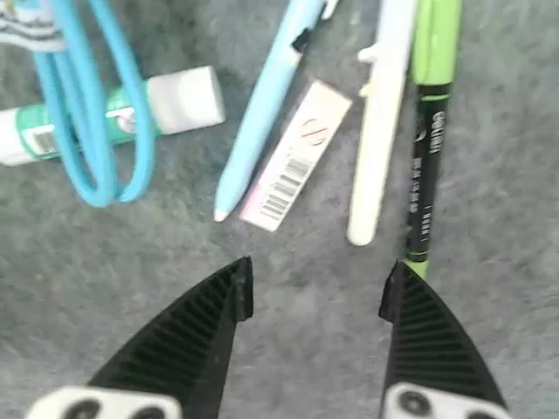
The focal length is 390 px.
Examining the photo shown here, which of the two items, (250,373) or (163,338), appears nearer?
(163,338)

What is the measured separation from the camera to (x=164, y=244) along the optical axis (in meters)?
0.176

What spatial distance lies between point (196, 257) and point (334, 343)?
3.34 inches

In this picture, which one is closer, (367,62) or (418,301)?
(418,301)

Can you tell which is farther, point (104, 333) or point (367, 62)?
point (104, 333)

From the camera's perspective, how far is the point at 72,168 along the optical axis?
139 mm

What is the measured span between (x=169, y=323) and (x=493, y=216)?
15.0cm

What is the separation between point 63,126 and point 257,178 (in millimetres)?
72

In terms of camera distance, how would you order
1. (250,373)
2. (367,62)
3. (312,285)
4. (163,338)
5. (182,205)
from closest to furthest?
1. (163,338)
2. (367,62)
3. (182,205)
4. (312,285)
5. (250,373)

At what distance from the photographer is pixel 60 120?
0.134 metres

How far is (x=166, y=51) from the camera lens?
0.143 meters

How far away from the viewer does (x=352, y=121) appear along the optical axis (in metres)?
0.158

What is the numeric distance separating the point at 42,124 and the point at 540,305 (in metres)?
0.237

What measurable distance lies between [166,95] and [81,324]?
0.405ft

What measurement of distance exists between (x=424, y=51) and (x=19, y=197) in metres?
0.170

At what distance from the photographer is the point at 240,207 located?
171 millimetres

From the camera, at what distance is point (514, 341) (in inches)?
8.31

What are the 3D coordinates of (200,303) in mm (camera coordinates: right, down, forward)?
(-24, 25, 107)

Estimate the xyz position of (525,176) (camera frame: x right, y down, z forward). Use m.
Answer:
(0.104, -0.015, 0.173)

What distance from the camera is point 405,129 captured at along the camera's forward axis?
0.161 m

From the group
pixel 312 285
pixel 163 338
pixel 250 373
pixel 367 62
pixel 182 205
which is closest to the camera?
pixel 163 338

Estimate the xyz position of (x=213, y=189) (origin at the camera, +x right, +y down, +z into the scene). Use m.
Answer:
(-0.031, -0.009, 0.167)

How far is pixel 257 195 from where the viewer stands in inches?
6.07
